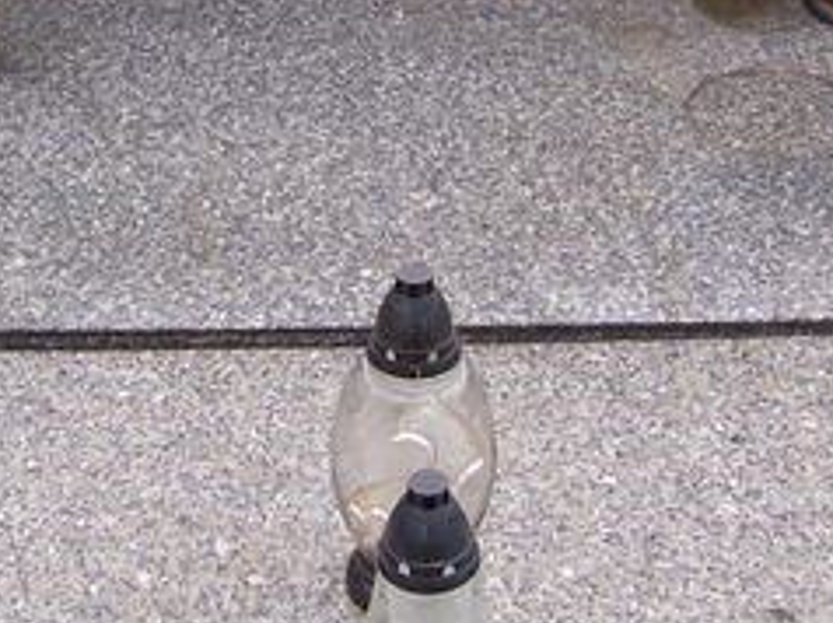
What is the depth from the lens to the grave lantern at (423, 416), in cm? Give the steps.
Edge pixels: (419, 266), (357, 609)
Physical span parallel to the image plane ≈ 24.5 cm
Span in the image = sqrt((419 - 357)^2 + (609 - 266)^2) = 349 px
Focal length ≈ 2130 px
Depth = focal length * physical span / span in the image = 2130 * 24.5 / 349 = 149.5 cm
